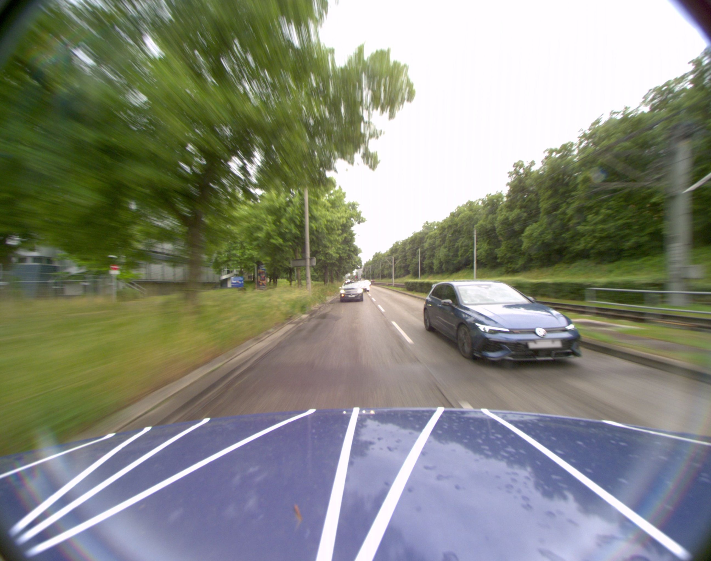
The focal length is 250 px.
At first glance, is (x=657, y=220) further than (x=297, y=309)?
Yes

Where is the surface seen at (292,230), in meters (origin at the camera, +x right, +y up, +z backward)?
(-3.80, 3.13, -14.81)

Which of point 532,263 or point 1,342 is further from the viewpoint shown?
point 532,263

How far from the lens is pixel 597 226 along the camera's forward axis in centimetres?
2738

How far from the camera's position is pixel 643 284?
10244 millimetres

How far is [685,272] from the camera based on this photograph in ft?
30.7

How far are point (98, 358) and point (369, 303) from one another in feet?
43.2

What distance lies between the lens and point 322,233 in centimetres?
1703

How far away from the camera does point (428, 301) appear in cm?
661

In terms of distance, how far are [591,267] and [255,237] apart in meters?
35.7

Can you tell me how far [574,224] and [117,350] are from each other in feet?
142

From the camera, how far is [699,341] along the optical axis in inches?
199

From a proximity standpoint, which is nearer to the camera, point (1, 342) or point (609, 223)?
point (1, 342)

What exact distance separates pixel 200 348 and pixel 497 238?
56.7m

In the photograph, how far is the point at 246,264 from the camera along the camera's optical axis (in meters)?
33.5

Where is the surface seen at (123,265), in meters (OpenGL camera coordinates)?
(-6.97, 0.53, -7.46)

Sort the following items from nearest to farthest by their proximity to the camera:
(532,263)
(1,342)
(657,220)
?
(1,342) → (657,220) → (532,263)

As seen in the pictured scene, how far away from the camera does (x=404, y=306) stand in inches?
541

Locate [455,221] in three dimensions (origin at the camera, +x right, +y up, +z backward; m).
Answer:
(25.02, 15.63, -63.43)

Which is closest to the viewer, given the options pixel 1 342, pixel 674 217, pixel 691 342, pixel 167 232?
pixel 1 342

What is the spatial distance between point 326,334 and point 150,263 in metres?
5.86

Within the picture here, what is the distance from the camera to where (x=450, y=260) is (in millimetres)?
61670

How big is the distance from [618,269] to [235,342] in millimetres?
35335
